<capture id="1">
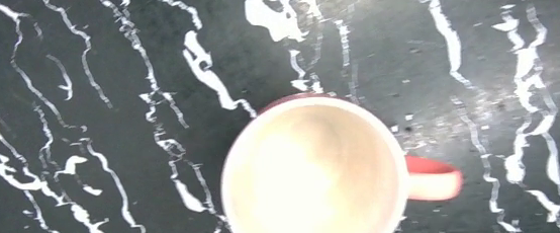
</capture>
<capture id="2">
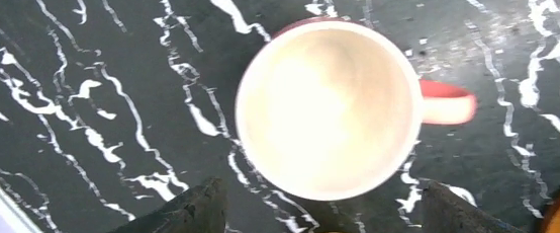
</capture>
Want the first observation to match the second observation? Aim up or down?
down
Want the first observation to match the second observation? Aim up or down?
down
